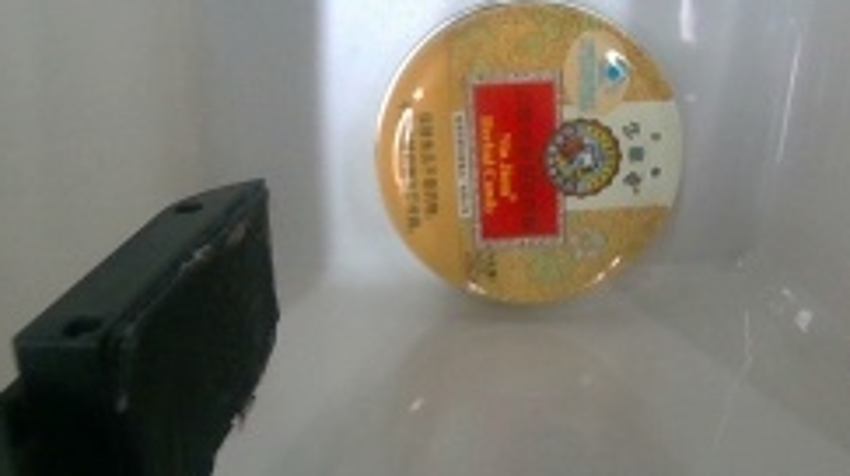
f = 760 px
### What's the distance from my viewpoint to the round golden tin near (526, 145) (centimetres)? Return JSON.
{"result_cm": 17.2}

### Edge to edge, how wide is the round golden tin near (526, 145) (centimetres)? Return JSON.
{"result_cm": 6.8}

